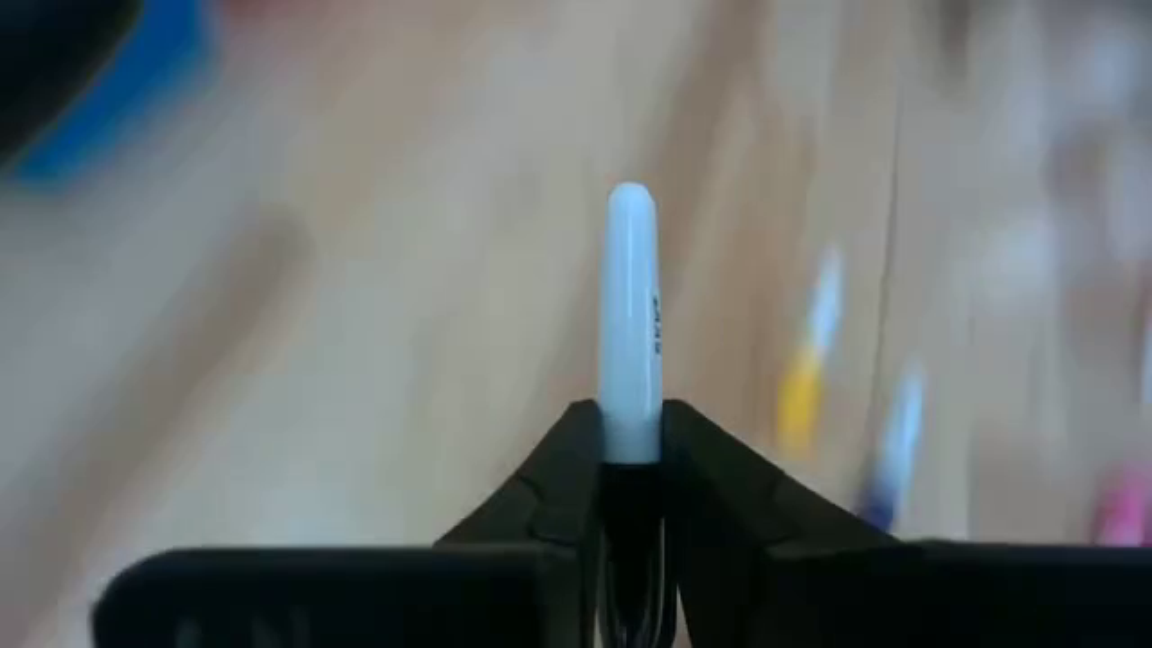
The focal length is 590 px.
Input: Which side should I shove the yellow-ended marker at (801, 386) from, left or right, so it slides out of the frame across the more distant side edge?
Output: Right
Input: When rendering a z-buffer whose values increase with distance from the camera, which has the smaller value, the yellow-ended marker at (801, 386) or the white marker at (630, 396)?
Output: The white marker
